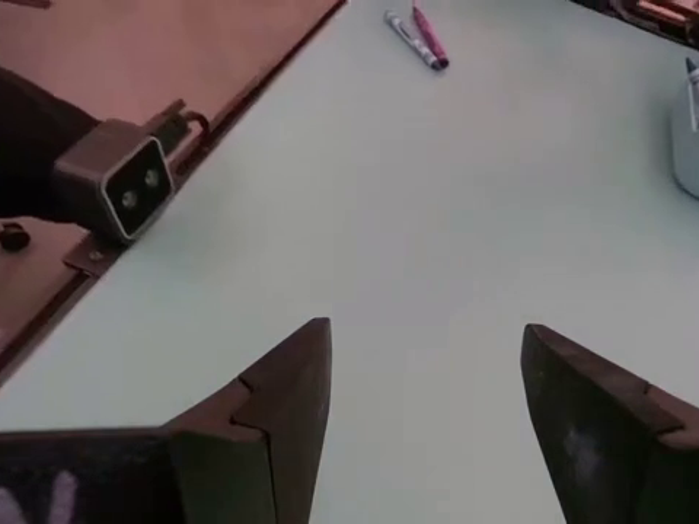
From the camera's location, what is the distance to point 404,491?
0.211 meters

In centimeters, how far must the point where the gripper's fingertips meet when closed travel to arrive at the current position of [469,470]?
14.2

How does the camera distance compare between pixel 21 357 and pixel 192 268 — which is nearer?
pixel 21 357

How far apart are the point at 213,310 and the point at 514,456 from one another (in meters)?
0.169

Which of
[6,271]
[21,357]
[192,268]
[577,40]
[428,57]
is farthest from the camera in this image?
[6,271]

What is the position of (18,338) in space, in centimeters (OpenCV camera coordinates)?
(-15.6, 3.6, 23.3)

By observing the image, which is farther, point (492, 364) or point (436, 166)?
point (436, 166)

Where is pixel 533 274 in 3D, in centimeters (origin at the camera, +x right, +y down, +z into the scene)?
(11.8, 0.8, 29.3)

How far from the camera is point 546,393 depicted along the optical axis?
0.089 meters

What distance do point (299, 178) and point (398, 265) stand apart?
0.292ft

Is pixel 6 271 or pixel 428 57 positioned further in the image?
pixel 6 271

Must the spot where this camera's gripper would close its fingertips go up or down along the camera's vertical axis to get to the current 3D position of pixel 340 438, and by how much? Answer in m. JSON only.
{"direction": "down", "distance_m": 0.064}

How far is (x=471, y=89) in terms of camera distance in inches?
15.57

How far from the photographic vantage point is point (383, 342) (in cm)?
25.4

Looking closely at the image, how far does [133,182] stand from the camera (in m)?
0.246

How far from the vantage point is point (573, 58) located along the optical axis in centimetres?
44.8

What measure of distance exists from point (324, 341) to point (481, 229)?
23.9 cm

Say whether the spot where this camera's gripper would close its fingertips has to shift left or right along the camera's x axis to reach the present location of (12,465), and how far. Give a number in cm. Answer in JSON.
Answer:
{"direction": "left", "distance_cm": 4.3}

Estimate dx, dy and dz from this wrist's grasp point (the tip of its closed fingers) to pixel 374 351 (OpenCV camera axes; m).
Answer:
(-0.005, 0.028, 0.142)

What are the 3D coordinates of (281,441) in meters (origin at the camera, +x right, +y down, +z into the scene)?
(-0.010, 0.026, 0.069)

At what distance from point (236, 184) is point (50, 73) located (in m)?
1.735

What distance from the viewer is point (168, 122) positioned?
0.275 meters

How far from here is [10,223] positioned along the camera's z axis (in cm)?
126.7

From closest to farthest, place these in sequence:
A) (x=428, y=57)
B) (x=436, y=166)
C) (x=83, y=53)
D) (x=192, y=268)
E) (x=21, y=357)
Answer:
(x=21, y=357), (x=192, y=268), (x=436, y=166), (x=428, y=57), (x=83, y=53)

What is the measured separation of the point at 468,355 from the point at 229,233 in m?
0.153

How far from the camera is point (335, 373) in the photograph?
24.0 cm

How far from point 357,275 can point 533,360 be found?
0.606 ft
